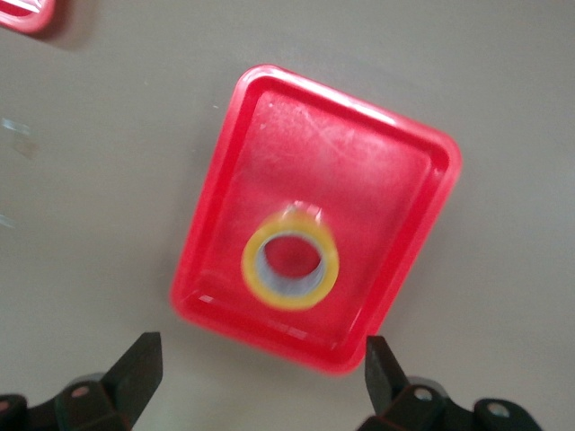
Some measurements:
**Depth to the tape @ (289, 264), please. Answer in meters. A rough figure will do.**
The depth is 0.45 m.

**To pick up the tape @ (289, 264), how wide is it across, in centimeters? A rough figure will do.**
roughly 12 cm

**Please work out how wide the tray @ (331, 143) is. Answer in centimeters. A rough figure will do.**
I'd estimate 26 cm.

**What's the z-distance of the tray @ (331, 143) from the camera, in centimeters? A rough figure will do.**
Depth: 41 cm.

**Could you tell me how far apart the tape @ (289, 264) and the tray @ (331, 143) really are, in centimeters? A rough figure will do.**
I'd say 16 cm.

